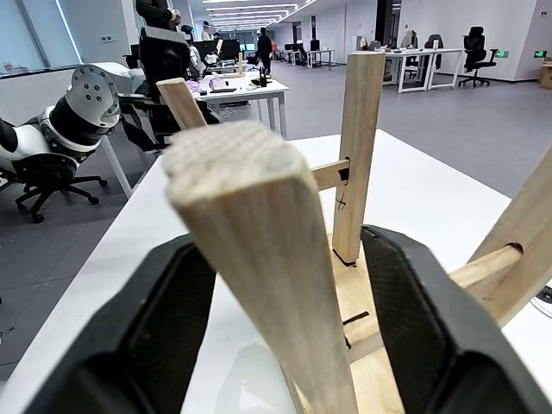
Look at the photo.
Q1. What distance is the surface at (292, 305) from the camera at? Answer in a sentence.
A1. In camera coordinates, the surface at (292, 305) has a depth of 8.0 centimetres.

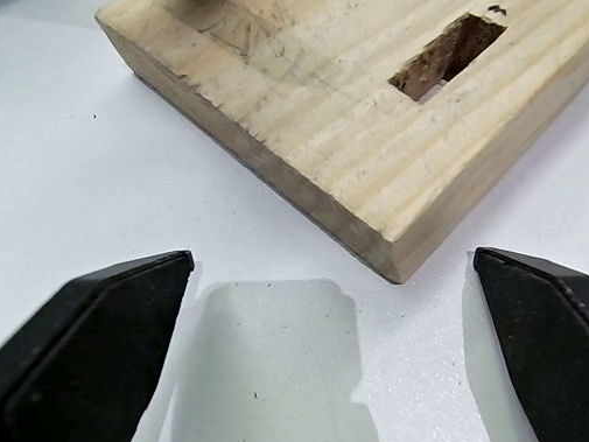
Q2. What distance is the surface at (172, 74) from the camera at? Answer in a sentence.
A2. In camera coordinates, the surface at (172, 74) has a depth of 12.7 centimetres.

